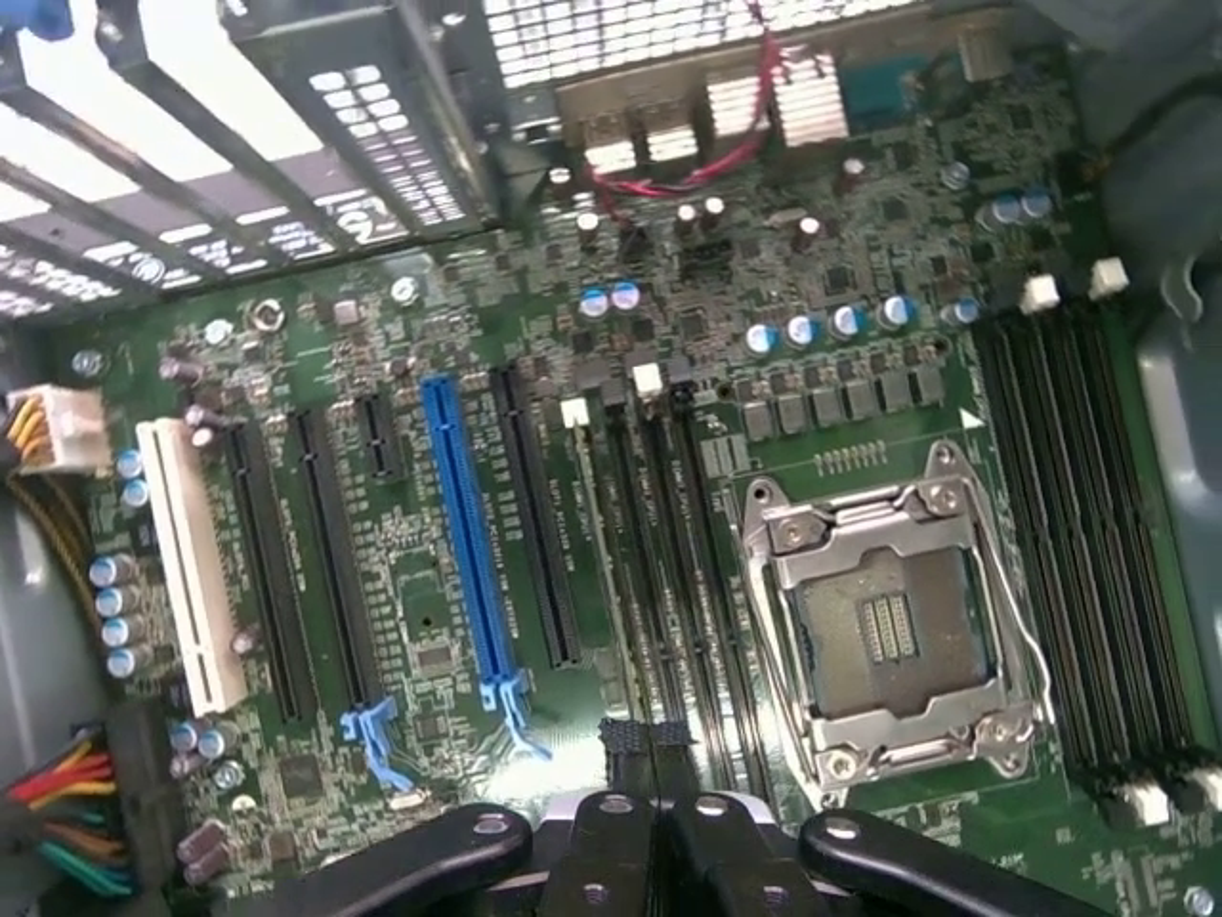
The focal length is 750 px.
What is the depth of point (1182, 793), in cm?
21.1
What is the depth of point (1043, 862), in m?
0.228
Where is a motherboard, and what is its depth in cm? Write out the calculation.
Pixel: (472, 516)
Edge pixels: (110, 667), (1152, 464)
Size in pixels = √((1152 - 110)² + (667 - 464)²) = 1062 px
True size ≈ 32.3 cm
Depth = focal length · true size / size in pixels = 750 · 32.3 / 1062 = 22.8 cm
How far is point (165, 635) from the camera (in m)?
0.231
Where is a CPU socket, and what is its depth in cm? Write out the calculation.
Pixel: (905, 667)
Edge pixels: (870, 492), (925, 766)
Size in pixels = √((925 - 870)² + (766 - 492)²) = 279 px
True size ≈ 8.3 cm
Depth = focal length · true size / size in pixels = 750 · 8.3 / 279 = 22.3 cm
